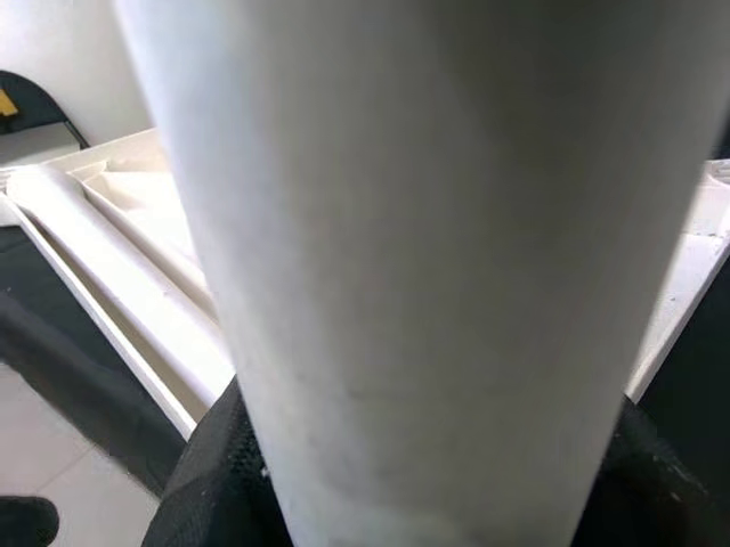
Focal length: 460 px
The camera sees the surface at (428, 494) at a depth of 60 millimetres.
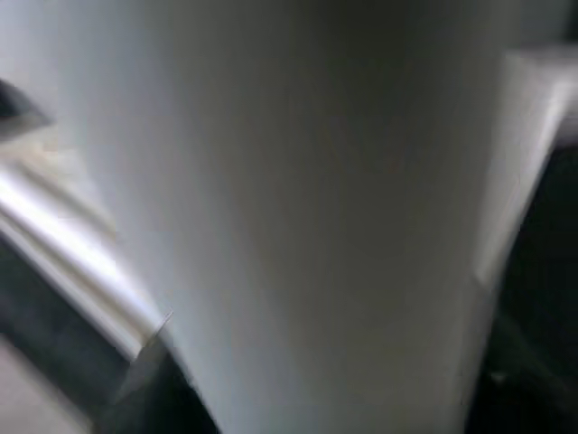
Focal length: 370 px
The camera sees the surface at (385, 304) at a depth of 51 millimetres.
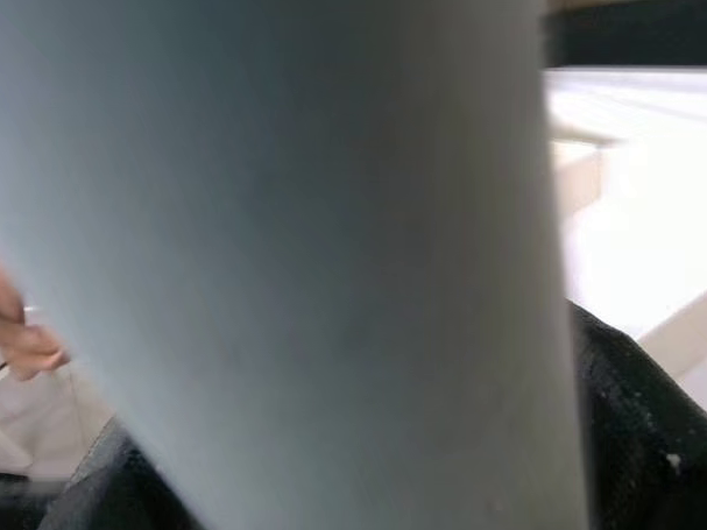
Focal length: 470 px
The camera sees the surface at (602, 355) at a depth of 65 millimetres.
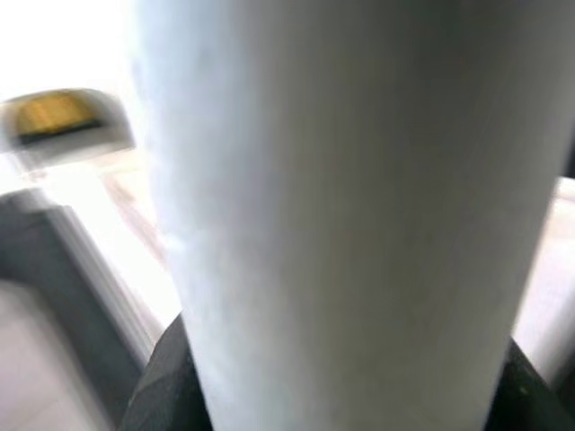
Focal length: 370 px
The camera sees the surface at (289, 400) at a depth of 57 millimetres.
